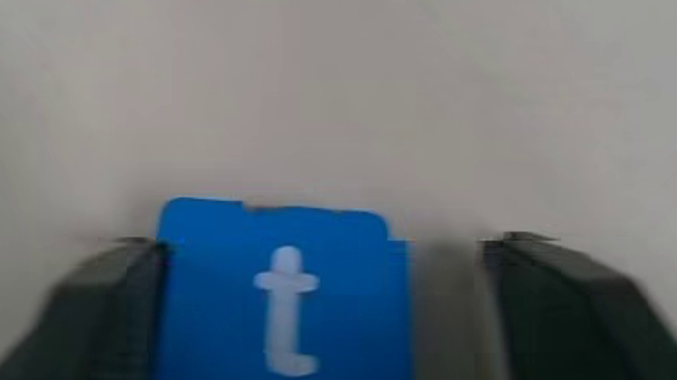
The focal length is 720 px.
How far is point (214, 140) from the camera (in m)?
0.111
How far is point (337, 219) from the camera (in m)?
0.102
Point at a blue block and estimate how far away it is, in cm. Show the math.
Location: (283, 351)
Edge pixels: (161, 318), (409, 333)
Size in pixels = √((409 − 161)² + (333 − 318)²) = 248 px
True size ≈ 3.2 cm
Distance from the camera = focal length × true size / size in pixels = 720 × 3.2 / 248 = 9.3 cm
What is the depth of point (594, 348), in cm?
7.2
